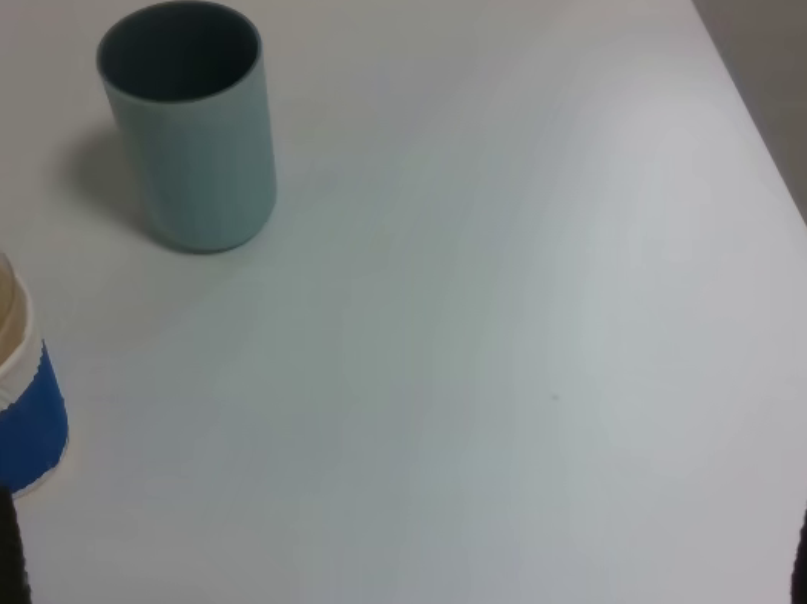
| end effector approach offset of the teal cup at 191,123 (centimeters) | 28 |
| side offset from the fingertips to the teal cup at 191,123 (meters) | left: 0.08 |
